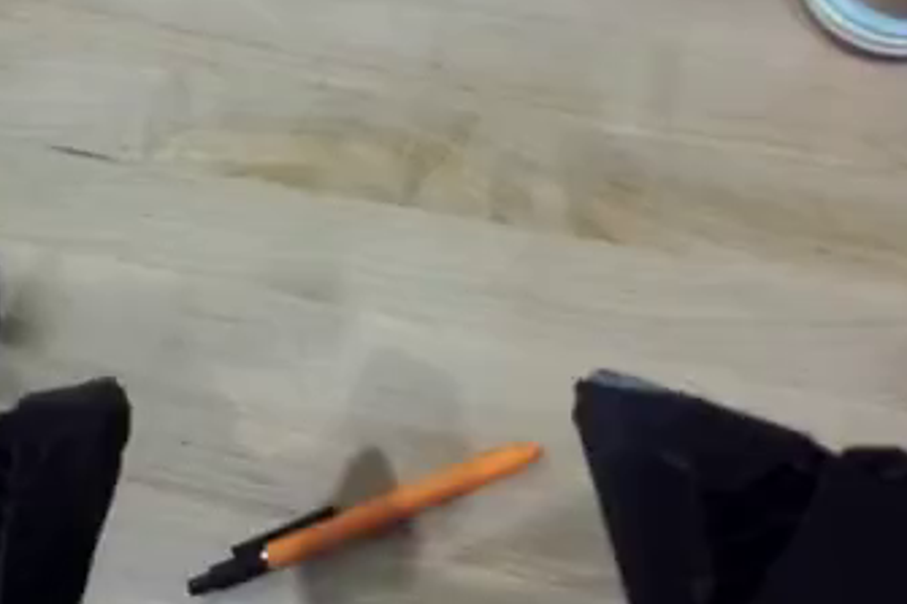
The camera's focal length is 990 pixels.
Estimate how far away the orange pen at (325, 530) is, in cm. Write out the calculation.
True span ≈ 14.4 cm
Edge pixels: (191, 582), (540, 448)
Apparent span = √((540 - 191)² + (582 - 448)²) = 374 px
Depth = focal length × true span / apparent span = 990 × 14.4 / 374 = 38.1 cm
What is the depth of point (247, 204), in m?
0.42
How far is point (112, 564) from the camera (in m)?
0.40
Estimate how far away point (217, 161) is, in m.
0.43
